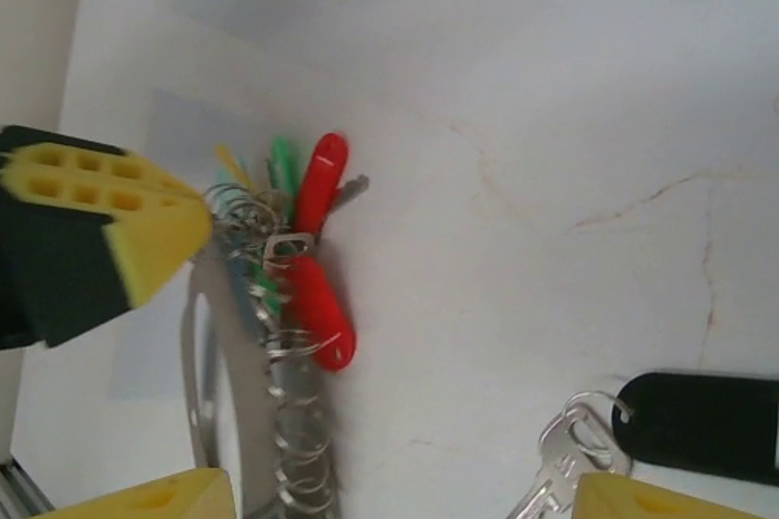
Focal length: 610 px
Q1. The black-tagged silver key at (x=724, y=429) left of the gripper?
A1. nope

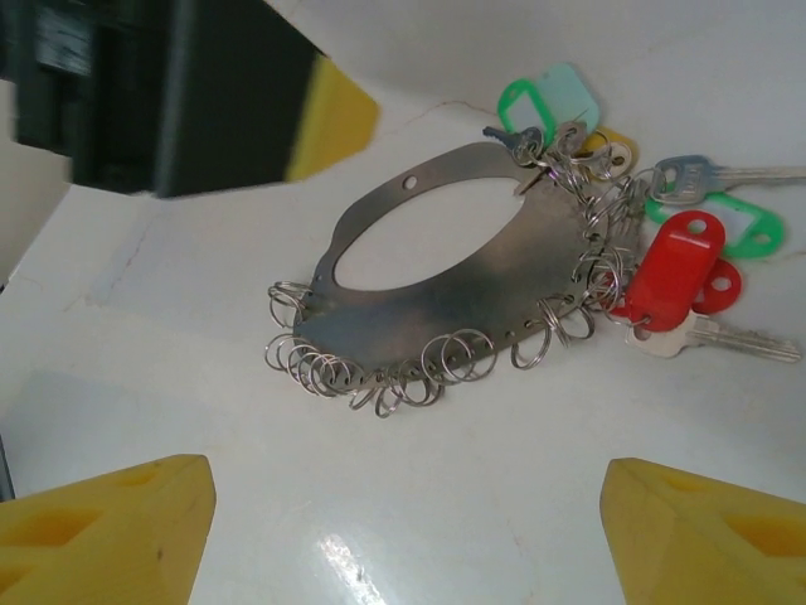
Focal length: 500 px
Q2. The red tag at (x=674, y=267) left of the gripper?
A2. nope

